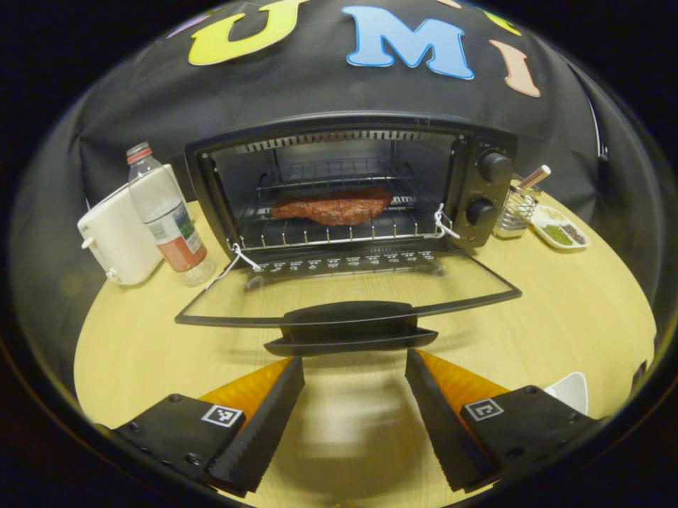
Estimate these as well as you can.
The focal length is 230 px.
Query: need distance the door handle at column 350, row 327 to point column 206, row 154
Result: 22.4 cm
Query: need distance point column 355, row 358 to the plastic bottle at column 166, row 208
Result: 29.0 cm
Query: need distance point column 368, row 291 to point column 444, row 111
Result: 56.0 cm
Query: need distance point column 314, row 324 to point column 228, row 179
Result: 22.5 cm
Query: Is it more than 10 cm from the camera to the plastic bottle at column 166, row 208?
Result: yes
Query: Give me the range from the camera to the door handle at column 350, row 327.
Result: 12.5 cm
